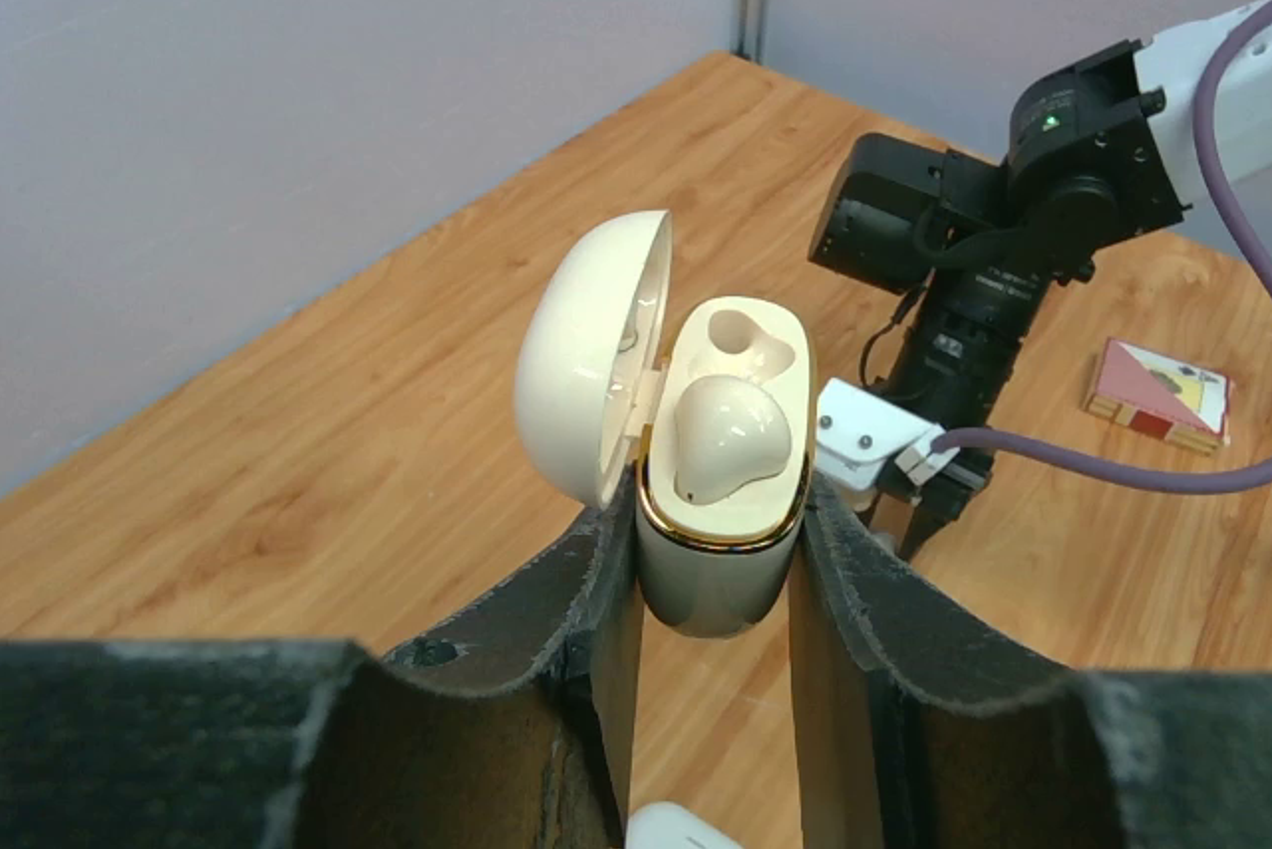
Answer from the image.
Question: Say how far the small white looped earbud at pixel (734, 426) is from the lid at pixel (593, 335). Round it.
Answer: 2cm

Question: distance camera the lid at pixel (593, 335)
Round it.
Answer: 10cm

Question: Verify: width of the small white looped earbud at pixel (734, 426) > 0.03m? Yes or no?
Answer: no

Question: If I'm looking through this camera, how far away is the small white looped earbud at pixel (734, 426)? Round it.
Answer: 11cm

